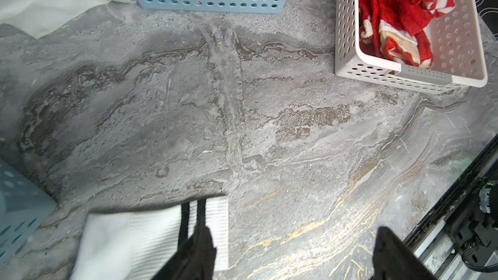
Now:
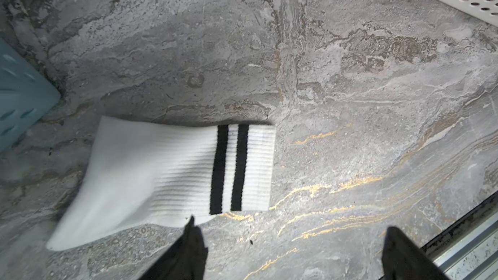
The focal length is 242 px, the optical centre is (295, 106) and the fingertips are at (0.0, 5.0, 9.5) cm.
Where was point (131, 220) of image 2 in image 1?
out of view
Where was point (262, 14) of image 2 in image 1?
[210, 112]
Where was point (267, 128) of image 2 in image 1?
[221, 198]
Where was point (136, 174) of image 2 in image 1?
[116, 257]
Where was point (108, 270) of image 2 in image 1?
out of view
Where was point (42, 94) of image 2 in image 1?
[44, 205]
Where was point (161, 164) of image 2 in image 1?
[136, 245]
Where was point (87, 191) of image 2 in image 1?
out of view
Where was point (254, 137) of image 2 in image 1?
[210, 208]
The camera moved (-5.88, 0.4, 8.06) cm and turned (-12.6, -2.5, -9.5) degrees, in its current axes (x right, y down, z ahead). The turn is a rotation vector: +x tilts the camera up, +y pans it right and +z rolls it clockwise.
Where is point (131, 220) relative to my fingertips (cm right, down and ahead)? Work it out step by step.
Match in image 1: out of view, so can't triangulate
Depth ≈ 19.2 cm
Right of the camera ≈ -12.9 cm
Down from the camera ≈ 8.5 cm
Offset = (right, down, depth) − fingertips = (-12.9, 8.5, 19.2) − (0.0, 5.0, 9.5) = (-12.9, 3.5, 9.7) cm
Would the fingertips close on that exact spot? no
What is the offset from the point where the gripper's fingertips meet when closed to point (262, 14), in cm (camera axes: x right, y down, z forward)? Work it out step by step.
Match in image 1: (210, 112)
Lens distortion: small
Without the rotation = (210, 112) rotated by (12.6, 2.5, 9.5) degrees = (224, 45)
Shift in x = 224 − 262 = -38 px
Pixels from centre = 224 − 295 = -71 px
Depth = (focal length × move right − pixels from centre × move ahead) ÷ shift = (242 × (-5.88) − (-71) × 8.06) ÷ (-38) = (-1422.96 − (-572.26)) ÷ (-38) = -850.7 ÷ (-38) = 22.4 cm
Right of the camera ≈ -3.0 cm
Down from the camera ≈ -7.9 cm
Offset = (right, down, depth) − fingertips = (-3.0, -7.9, 22.4) − (0.0, 5.0, 9.5) = (-3.0, -12.9, 12.9) cm
Would the fingertips close on that exact spot? no
